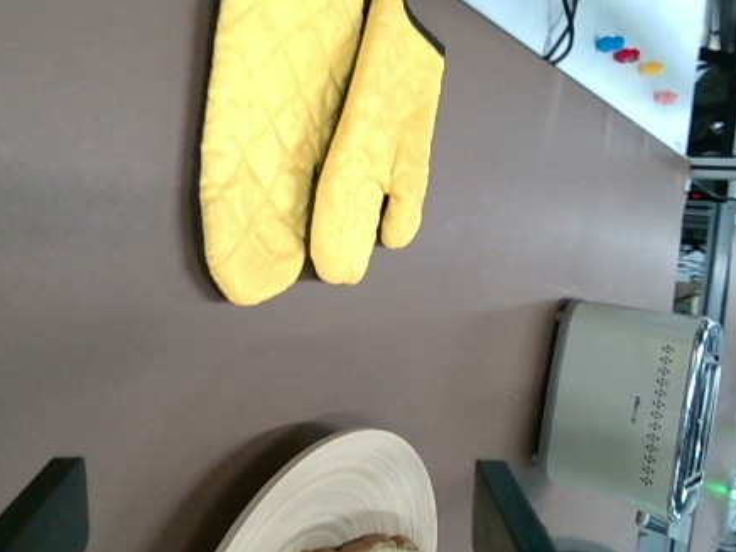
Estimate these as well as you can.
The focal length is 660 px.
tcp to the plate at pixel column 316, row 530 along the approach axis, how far approximately 325 millimetres
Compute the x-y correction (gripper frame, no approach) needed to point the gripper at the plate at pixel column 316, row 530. 6 millimetres to the right and 184 millimetres down
